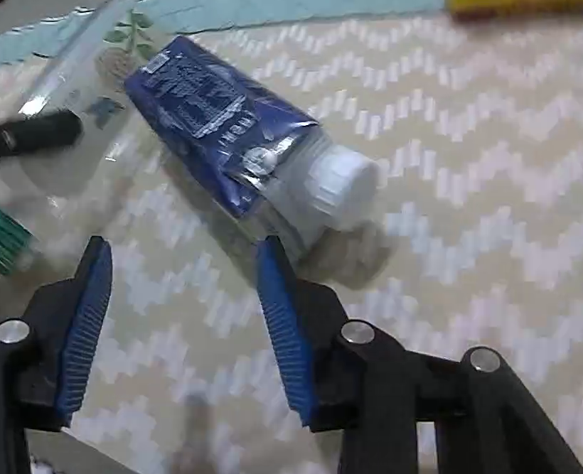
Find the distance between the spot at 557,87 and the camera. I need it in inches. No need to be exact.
approx. 7 in
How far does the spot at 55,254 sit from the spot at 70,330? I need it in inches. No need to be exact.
approx. 6 in
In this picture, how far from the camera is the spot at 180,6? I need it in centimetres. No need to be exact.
approx. 33 cm
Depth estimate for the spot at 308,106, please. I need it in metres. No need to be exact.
approx. 0.22 m
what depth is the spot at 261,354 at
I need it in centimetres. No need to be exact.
approx. 16 cm
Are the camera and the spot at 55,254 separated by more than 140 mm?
yes
